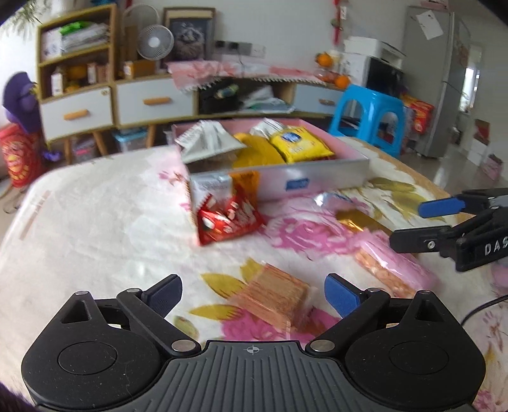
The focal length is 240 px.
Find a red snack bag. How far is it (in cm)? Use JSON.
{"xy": [238, 219], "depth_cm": 21.2}
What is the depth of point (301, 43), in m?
1.22
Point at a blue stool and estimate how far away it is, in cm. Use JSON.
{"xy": [376, 105], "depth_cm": 96.6}
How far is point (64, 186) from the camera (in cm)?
27.2
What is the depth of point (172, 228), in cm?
23.1
